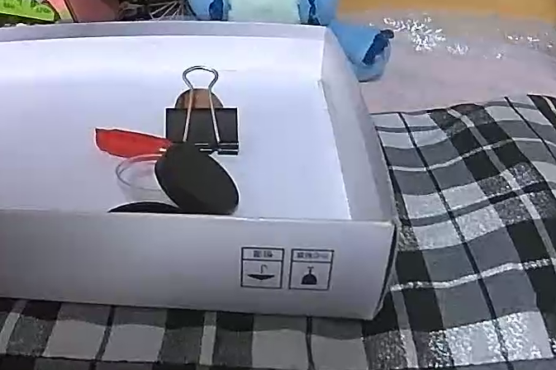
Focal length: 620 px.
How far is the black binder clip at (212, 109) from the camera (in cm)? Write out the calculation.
Real span: about 3.0 cm
Endpoints: (171, 107), (236, 111)
Apparent span = sqrt((236 - 171)^2 + (111 - 107)^2) = 65 px
Depth = focal length * real span / apparent span = 620 * 3.0 / 65 = 28.6 cm
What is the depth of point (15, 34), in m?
0.36
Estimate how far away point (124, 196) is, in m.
0.24
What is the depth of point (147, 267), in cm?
17.8
